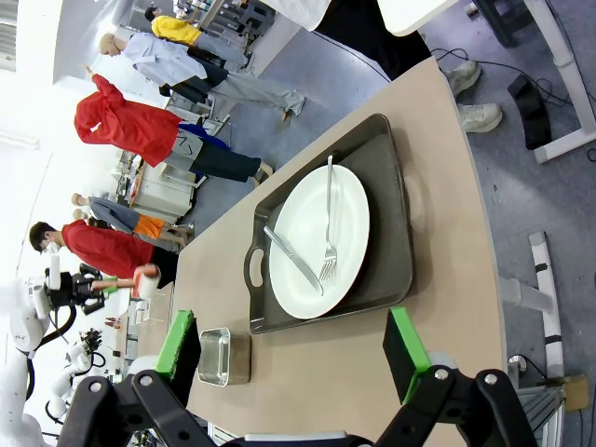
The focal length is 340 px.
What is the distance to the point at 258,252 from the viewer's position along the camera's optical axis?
2.458 ft

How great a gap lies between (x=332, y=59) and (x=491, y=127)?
5.148 ft

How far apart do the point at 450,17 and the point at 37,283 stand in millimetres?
2057

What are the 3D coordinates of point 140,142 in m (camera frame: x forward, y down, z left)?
(2.253, -0.644, 1.176)

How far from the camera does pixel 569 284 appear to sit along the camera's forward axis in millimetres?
795

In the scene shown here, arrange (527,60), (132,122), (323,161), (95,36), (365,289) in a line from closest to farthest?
(365,289)
(323,161)
(527,60)
(132,122)
(95,36)

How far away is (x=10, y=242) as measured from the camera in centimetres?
337.4

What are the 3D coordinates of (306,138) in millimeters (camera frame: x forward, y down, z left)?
(2381, -663, -58)

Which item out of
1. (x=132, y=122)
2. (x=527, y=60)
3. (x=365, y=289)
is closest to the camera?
(x=365, y=289)

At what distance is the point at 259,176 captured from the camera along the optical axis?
284.0 centimetres

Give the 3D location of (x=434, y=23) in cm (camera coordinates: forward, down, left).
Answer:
(151.2, -113.8, -74.9)

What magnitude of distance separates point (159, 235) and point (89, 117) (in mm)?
2385

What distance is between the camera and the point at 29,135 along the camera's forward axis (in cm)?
375.5

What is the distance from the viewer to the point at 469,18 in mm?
1307

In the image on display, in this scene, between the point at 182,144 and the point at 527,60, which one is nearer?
the point at 527,60

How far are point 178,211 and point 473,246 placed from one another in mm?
4584

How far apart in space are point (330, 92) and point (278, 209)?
182.6 centimetres

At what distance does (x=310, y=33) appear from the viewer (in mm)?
2790

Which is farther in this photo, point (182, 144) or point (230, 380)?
point (182, 144)

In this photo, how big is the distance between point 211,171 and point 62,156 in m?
3.412

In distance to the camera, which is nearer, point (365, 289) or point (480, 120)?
point (365, 289)

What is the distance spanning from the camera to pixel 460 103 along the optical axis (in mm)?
1304

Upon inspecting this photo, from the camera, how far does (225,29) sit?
4.343 m
